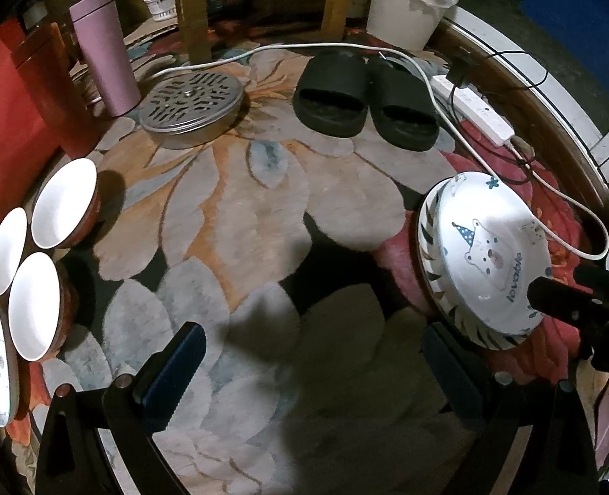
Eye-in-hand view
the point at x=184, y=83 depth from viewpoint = 28 cm
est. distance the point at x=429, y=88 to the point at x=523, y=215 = 24 cm
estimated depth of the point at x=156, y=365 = 7 cm
